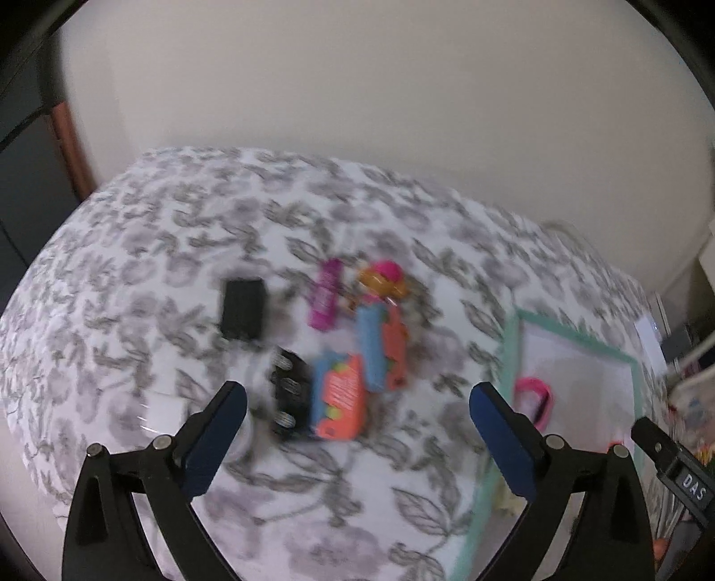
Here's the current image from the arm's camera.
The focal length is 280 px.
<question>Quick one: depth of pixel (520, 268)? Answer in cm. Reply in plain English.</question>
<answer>From the lens, pixel (520, 268) is about 32 cm away.</answer>
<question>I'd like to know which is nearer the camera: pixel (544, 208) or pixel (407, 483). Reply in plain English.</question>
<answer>Out of pixel (544, 208) and pixel (407, 483), closest to the camera is pixel (407, 483).</answer>
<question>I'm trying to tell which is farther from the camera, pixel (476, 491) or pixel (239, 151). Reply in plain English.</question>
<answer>Between pixel (476, 491) and pixel (239, 151), the greater distance from the camera belongs to pixel (239, 151).</answer>
